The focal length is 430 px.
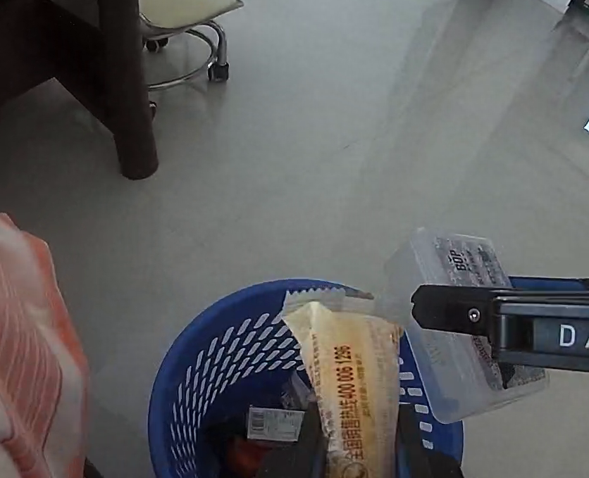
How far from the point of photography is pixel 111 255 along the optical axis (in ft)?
2.077

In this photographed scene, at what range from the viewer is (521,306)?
96 mm

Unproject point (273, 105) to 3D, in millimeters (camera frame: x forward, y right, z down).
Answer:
(922, -53, -295)

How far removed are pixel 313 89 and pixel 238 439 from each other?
80.5 cm

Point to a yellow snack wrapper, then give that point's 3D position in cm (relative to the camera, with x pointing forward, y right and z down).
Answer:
(355, 405), at (10.1, 1.5, 4.2)

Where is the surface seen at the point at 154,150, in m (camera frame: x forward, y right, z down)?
(0.733, -0.250, -0.161)

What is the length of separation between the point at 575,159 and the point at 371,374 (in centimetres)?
128.9

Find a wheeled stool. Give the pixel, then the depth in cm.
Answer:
(182, 18), 70.5 cm

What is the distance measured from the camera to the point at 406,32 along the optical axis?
132.4 cm

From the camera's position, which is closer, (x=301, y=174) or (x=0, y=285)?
(x=0, y=285)

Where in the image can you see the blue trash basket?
(203, 377)

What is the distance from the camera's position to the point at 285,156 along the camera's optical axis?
0.824 m

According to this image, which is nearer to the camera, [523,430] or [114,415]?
[114,415]

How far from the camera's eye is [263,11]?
4.066 feet

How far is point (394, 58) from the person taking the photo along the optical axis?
3.861 ft

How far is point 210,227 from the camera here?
0.694 m

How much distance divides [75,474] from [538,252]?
884 millimetres

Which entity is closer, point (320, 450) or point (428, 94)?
point (320, 450)

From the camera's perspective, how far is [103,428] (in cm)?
47.9

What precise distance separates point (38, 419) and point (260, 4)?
4.605 feet
